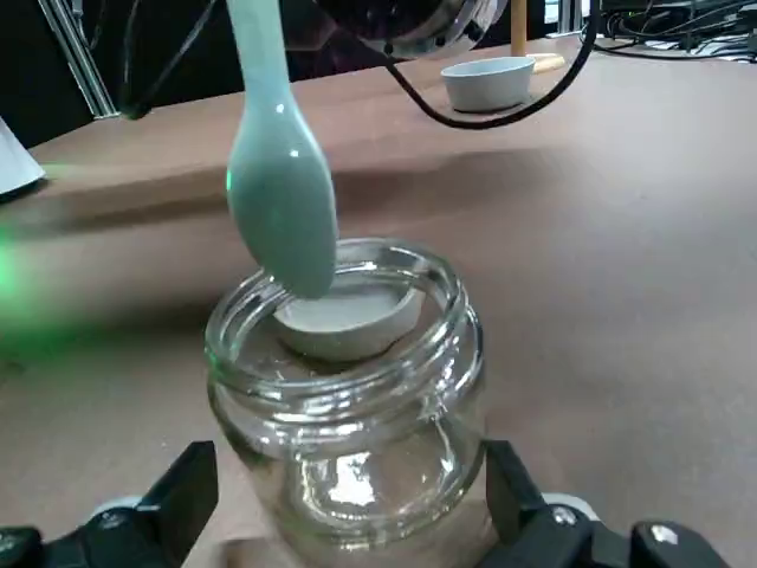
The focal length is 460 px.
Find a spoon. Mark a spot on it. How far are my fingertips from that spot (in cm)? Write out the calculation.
Where the fingertips would meet: pixel (354, 446), depth ≈ 15.6 cm
Spoon: pixel (285, 176), depth ≈ 14.4 cm
Forward = object depth − fingertip depth = 14.4 − 15.6 = -1.2 cm
Right of the fingertips ≈ -2.1 cm
Down from the fingertips ≈ -8.9 cm
Total distance = √(forward² + right² + down²) = √((-1.2)² + (-2.1)² + (-8.9)²) = 9.2 cm
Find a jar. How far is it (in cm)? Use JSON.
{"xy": [355, 473], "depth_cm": 13.6}
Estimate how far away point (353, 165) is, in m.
0.472
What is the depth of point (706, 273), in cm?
22.5
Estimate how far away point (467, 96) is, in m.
0.563
